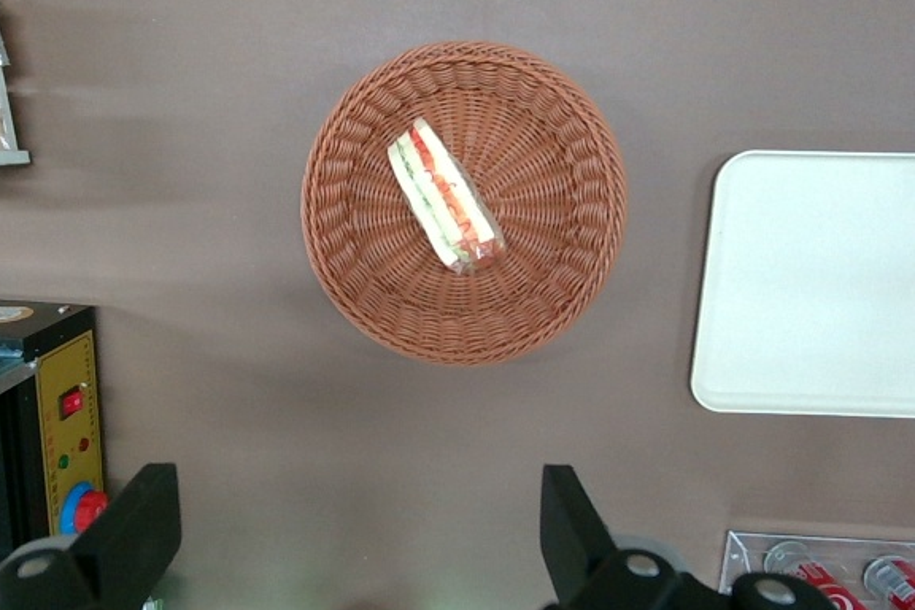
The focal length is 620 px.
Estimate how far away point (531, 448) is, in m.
0.663
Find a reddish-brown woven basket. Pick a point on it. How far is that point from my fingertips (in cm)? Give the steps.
Where the fingertips would meet: at (365, 474), depth ≈ 16.3 cm
Reddish-brown woven basket: at (536, 148), depth ≈ 58.1 cm
Ahead = object depth - fingertip depth = 58.1 - 16.3 = 41.8 cm
Right of the fingertips ≈ 13.0 cm
Down from the fingertips ≈ -17.4 cm
Straight-line distance = √(ahead² + right² + down²) = √(41.8² + 13.0² + (-17.4)²) = 47.1 cm
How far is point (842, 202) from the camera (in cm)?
59.0
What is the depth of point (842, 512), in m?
0.659
